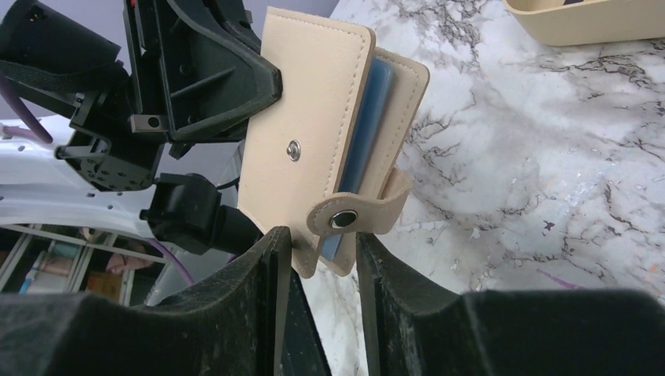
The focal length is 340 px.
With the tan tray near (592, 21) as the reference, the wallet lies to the left in the picture.
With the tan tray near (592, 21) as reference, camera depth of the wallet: closer.
